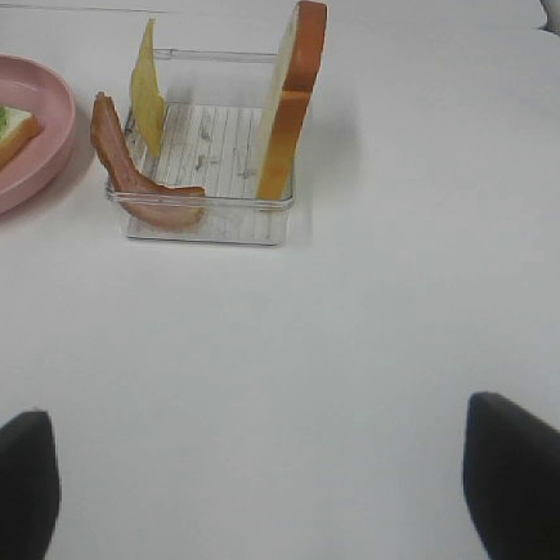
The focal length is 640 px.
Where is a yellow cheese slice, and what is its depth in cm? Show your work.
Pixel: (146, 102)
Endpoints: (140, 44), (154, 155)
Span in the image = sqrt((154 - 140)**2 + (155 - 44)**2) = 112 px
Physical span ~ 8.7 cm
Depth = focal length * physical span / span in the image = 640 * 8.7 / 112 = 49.7 cm
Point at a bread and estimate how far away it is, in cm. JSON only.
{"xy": [300, 45], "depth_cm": 42.3}
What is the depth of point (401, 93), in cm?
60.6
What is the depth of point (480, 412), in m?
0.110
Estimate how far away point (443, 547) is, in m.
0.342
